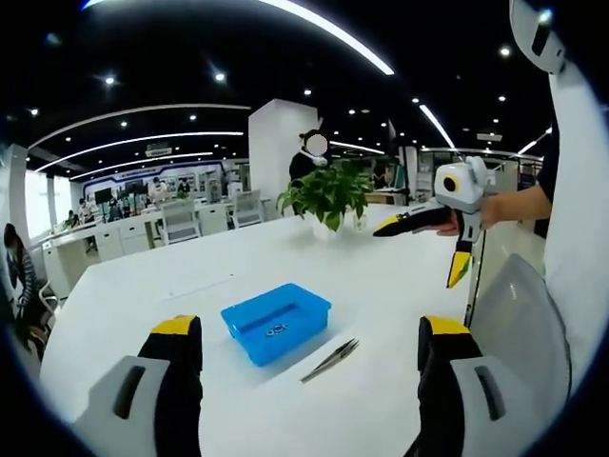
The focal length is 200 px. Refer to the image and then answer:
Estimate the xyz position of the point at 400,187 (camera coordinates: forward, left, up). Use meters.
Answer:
(1.947, -0.970, 0.447)

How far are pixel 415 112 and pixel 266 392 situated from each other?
5313 millimetres

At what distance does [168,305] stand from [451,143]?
6287 mm

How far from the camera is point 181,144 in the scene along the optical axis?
186.29 inches

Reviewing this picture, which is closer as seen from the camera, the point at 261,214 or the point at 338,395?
the point at 338,395

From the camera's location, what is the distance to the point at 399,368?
22.3cm

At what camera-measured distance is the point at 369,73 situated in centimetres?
252.5

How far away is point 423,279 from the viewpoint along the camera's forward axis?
0.47 meters

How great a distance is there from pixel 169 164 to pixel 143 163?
3.073ft

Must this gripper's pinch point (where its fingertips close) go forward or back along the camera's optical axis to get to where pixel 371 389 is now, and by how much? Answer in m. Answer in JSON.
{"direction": "forward", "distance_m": 0.081}

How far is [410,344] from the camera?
0.27m

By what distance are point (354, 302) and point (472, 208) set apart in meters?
0.31

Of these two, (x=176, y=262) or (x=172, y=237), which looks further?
(x=172, y=237)

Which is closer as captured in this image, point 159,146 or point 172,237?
point 172,237

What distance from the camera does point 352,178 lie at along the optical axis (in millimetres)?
777

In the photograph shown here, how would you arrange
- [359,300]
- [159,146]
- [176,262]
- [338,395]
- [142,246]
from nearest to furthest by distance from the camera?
[338,395] → [359,300] → [176,262] → [142,246] → [159,146]

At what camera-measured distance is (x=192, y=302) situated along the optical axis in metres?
0.42

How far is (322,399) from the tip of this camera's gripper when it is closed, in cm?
18.1

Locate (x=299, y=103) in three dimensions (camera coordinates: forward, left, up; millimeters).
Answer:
(3385, 186, 2466)

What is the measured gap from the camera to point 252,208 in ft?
9.93

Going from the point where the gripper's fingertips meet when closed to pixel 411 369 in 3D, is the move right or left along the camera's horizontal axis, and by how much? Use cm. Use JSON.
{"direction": "right", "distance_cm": 14.9}

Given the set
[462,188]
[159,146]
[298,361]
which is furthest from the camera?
[159,146]

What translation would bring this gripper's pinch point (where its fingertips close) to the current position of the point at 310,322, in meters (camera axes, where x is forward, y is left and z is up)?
(0.193, 0.000, -0.096)

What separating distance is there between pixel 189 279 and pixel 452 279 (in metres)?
0.65

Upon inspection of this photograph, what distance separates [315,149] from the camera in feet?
5.39

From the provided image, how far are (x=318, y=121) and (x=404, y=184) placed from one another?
8.770ft

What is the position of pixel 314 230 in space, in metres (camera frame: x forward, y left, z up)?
(0.922, -0.026, -0.008)
